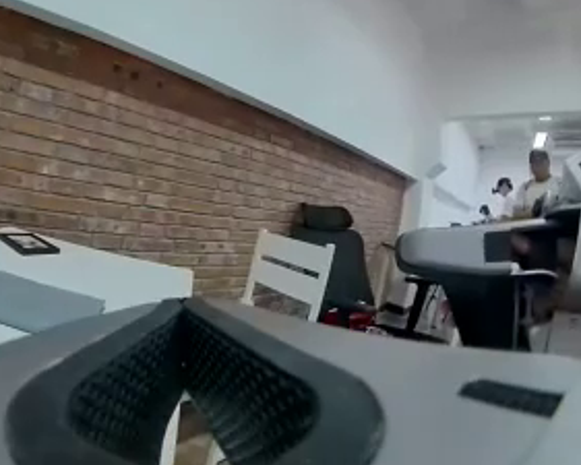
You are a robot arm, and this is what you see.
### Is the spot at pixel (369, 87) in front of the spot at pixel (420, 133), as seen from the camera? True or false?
true

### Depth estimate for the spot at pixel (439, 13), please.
9.5 feet

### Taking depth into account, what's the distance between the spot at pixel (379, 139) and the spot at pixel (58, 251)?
7.6 feet

